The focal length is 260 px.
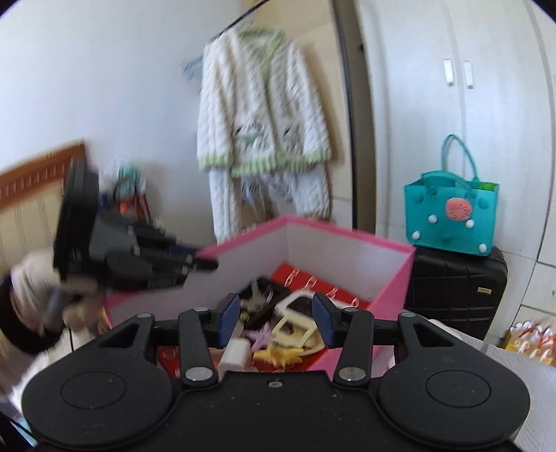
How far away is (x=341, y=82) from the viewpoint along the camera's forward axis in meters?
1.005

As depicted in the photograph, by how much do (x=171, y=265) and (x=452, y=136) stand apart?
920 millimetres

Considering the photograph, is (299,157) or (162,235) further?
(299,157)

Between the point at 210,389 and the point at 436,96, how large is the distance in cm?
100.5

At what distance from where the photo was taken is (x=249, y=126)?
93.8cm

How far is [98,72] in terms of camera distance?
95.4 cm

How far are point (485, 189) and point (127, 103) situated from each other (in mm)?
1697

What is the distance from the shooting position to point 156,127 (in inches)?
50.65

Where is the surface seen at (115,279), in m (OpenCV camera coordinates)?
(-0.142, 0.035, 0.198)

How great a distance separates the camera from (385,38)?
27.03 inches

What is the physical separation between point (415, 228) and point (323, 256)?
0.536 meters

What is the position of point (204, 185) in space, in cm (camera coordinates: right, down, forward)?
(-45.3, -35.3, 159.5)

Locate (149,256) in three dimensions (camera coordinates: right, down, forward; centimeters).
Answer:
(-12.6, 1.6, 24.0)

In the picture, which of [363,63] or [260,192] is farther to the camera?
[260,192]

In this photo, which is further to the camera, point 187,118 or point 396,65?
point 187,118

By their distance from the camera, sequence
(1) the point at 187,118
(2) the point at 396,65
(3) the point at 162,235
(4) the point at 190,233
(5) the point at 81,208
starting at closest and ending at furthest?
1. (5) the point at 81,208
2. (3) the point at 162,235
3. (2) the point at 396,65
4. (1) the point at 187,118
5. (4) the point at 190,233

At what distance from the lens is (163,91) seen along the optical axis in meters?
1.233

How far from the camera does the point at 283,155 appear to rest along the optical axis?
1051mm

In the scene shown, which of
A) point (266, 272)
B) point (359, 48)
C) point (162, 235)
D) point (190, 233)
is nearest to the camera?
point (162, 235)

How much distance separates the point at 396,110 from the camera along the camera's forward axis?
80.3cm

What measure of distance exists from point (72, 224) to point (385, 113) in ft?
3.336

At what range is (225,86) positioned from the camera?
85.5 cm

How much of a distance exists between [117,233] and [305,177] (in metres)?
1.105
